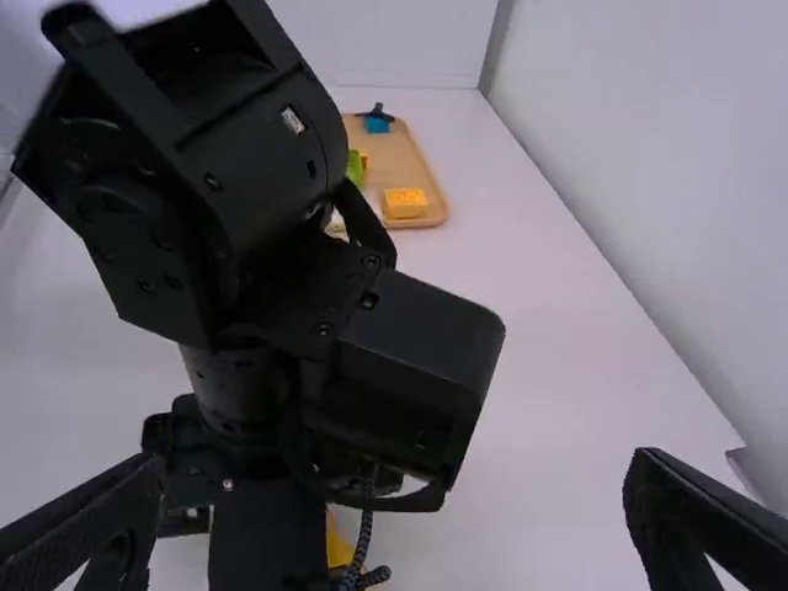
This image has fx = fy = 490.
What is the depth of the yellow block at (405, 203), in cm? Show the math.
True size ≈ 5.3 cm
Edges: (383, 203), (427, 203)
Apparent size = 427 - 383 = 44 px
Distance from the camera = focal length * true size / apparent size = 490 * 5.3 / 44 = 59.0 cm
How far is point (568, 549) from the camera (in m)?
0.350
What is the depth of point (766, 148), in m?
0.423
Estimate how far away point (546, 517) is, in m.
0.364
